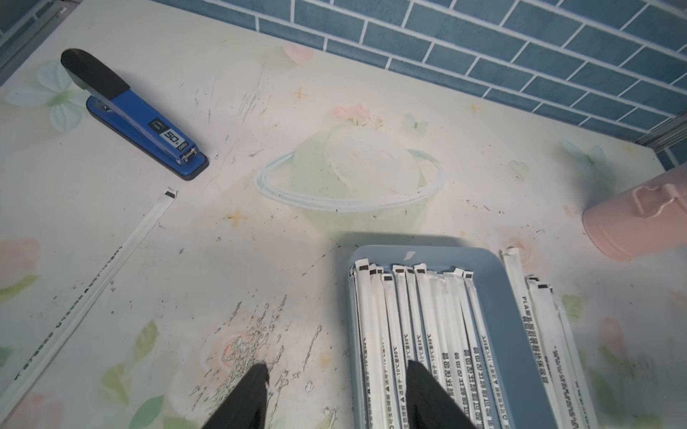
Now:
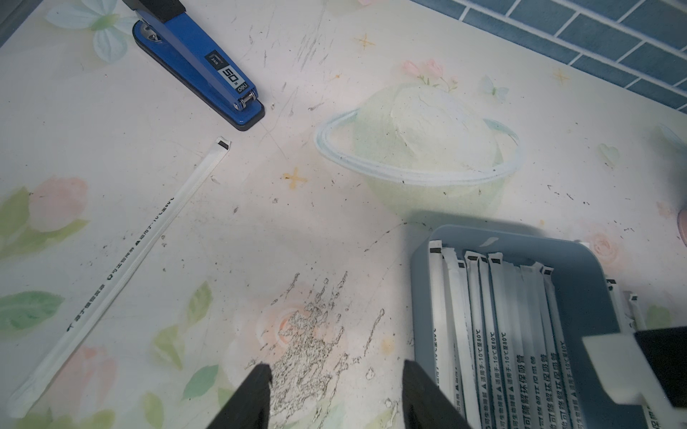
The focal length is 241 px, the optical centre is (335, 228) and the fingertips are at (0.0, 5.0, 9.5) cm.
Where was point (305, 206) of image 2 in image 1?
[246, 241]
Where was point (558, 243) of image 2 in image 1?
[469, 250]
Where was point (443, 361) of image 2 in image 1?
[373, 366]
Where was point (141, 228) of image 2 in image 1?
[90, 276]
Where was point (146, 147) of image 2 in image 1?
[96, 204]
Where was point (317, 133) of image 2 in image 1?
[257, 176]
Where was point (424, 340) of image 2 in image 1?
[356, 349]
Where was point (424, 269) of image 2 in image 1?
[354, 285]
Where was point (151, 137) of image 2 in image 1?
[102, 194]
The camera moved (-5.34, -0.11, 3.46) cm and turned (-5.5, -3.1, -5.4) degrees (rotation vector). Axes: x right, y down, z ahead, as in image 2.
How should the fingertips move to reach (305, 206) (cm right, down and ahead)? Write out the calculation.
In image 1: (246, 241)
Lens distortion: small
Corrected for the turn = (246, 241) rotated by (5.5, 3.1, 5.4) degrees = (261, 210)
Shift in x = 261 − 305 = -44 px
Pixels from centre = 261 − 335 = -74 px
Depth = (focal length × move right − pixels from centre × move ahead) ÷ shift = (241 × (-5.34) − (-74) × 3.46) ÷ (-44) = (-1286.94 − (-256.04)) ÷ (-44) = -1030.9 ÷ (-44) = 23.4 cm
Right of the camera ≈ -3.0 cm
Down from the camera ≈ -2.0 cm
Offset = (right, down, depth) − fingertips = (-3.0, -2.0, 23.4) − (0.0, 5.0, 9.5) = (-3.0, -7.0, 13.9) cm
Between the fingers? no
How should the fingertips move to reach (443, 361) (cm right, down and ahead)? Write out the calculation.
In image 1: (373, 366)
Lens distortion: small
Corrected for the turn = (373, 366) rotated by (5.5, 3.1, 5.4) degrees = (373, 341)
Shift in x = 373 − 443 = -70 px
Pixels from centre = 373 − 335 = 38 px
Depth = (focal length × move right − pixels from centre × move ahead) ÷ shift = (241 × (-5.34) − 38 × 3.46) ÷ (-70) = (-1286.94 − 131.48) ÷ (-70) = -1418.42 ÷ (-70) = 20.3 cm
Right of the camera ≈ 9.1 cm
Down from the camera ≈ 10.5 cm
Offset = (right, down, depth) − fingertips = (9.1, 10.5, 20.3) − (0.0, 5.0, 9.5) = (9.1, 5.5, 10.8) cm
Between the fingers? no
